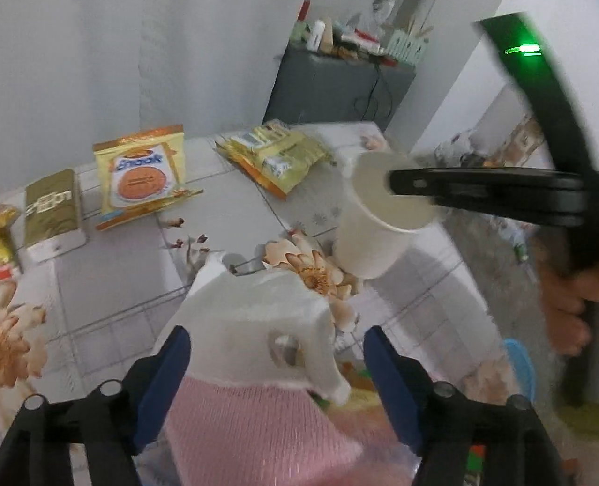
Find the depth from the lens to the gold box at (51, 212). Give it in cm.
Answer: roughly 15.2 cm
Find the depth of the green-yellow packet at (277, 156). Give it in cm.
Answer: roughly 24.7 cm
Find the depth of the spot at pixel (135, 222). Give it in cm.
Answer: roughly 19.9 cm
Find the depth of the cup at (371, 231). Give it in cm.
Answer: roughly 18.1 cm
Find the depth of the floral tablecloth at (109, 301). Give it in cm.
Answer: roughly 16.2 cm
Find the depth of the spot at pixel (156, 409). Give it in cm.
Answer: roughly 6.7 cm
